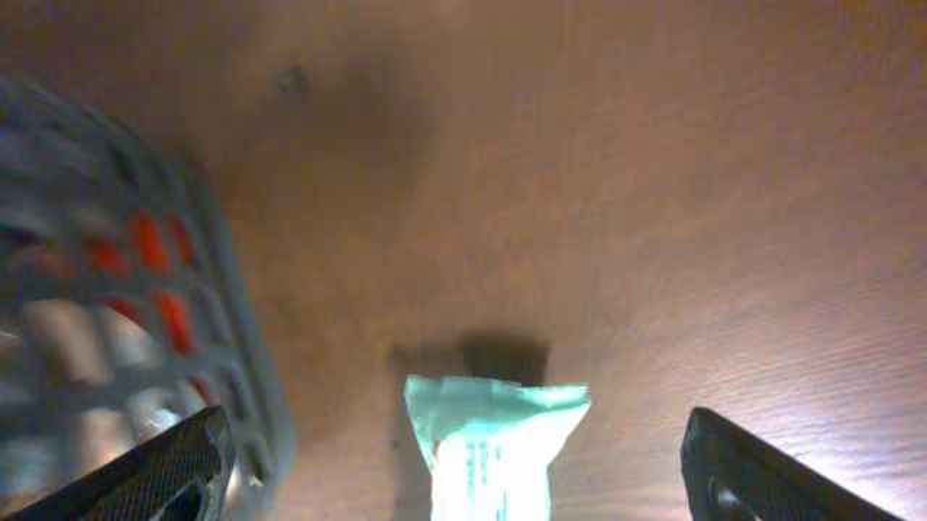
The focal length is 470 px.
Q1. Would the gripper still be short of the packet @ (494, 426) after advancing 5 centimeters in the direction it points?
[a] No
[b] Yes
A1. b

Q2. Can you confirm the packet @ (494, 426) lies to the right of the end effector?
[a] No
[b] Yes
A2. b

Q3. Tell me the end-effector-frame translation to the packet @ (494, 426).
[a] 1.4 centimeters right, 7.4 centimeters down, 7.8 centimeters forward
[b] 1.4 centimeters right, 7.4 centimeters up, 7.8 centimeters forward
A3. a

